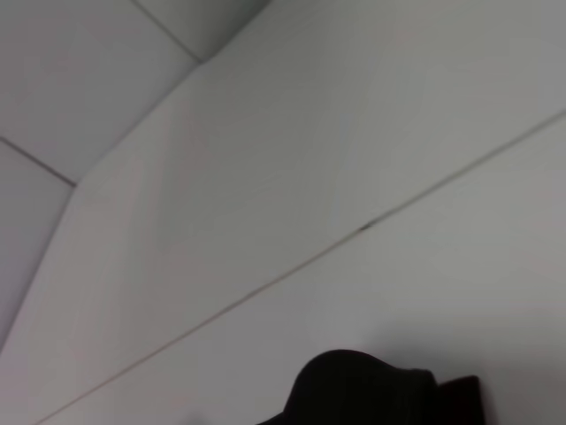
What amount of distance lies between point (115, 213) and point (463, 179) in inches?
24.67

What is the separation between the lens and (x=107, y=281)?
68.5 centimetres

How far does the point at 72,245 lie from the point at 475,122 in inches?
29.64

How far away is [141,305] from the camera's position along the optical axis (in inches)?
22.17

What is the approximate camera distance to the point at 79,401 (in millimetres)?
546

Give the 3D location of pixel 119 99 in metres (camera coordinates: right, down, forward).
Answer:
(-0.309, -0.209, 0.987)

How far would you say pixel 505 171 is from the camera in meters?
0.301

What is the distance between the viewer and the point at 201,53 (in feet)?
3.035

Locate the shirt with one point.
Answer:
(354, 390)

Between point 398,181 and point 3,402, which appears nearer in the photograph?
point 398,181

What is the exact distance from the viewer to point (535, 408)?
217 millimetres

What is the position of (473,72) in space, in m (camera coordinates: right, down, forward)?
(0.127, -0.098, 0.372)

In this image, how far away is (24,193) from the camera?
1033mm

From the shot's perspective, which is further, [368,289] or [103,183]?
[103,183]

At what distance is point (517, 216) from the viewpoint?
277 mm

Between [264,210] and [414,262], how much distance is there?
0.648ft

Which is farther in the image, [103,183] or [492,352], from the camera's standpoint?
[103,183]

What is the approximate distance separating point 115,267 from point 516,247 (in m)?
0.541
